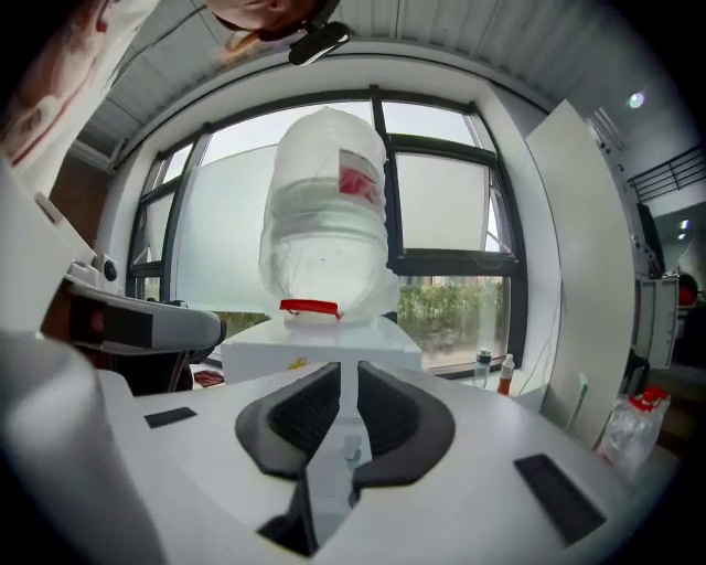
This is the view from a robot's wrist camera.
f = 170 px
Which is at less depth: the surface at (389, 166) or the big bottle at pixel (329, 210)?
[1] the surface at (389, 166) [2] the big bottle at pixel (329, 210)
[2]
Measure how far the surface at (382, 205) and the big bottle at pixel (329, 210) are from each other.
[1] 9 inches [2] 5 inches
[2]
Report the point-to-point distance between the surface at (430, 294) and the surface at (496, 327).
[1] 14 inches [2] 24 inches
[2]
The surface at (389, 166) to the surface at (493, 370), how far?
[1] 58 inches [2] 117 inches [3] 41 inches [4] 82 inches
[1]
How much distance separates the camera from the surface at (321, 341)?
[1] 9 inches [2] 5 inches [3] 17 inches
[1]
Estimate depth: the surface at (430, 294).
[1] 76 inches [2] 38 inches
[2]
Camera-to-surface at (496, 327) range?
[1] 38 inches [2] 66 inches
[1]
